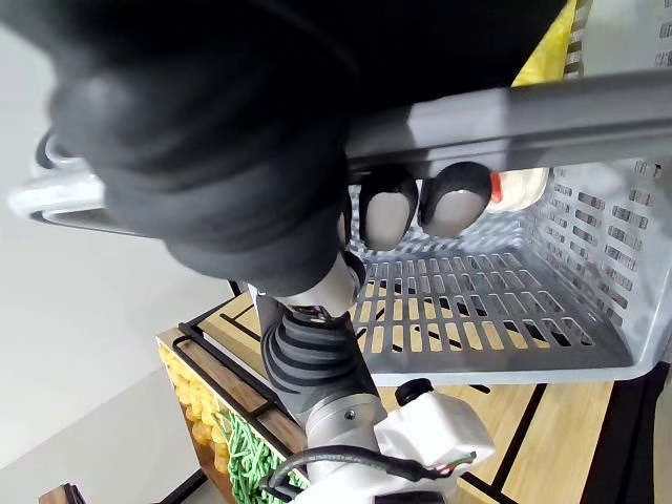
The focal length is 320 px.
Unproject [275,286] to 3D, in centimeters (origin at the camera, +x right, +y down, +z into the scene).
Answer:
(-1.4, 0.6, 8.3)

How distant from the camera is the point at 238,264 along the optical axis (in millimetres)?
70

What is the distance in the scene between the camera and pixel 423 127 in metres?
0.072

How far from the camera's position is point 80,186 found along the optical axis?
0.100 metres

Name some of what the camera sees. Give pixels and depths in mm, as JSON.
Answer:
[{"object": "handle", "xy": [546, 120], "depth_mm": 67}]

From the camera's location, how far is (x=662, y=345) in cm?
22.0

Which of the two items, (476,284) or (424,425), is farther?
(476,284)

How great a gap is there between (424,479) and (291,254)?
5.54 inches

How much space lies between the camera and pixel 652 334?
21.6 centimetres

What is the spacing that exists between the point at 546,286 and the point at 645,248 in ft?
0.390

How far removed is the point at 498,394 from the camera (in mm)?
589

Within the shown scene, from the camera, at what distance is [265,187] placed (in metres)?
0.054

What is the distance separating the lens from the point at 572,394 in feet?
1.839

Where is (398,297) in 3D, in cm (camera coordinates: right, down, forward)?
(8.1, 3.8, 36.3)

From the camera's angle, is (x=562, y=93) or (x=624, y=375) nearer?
(x=562, y=93)

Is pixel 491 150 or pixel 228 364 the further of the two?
pixel 228 364

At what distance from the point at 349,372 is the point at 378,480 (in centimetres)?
7.7

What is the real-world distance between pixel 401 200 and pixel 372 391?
17.3cm
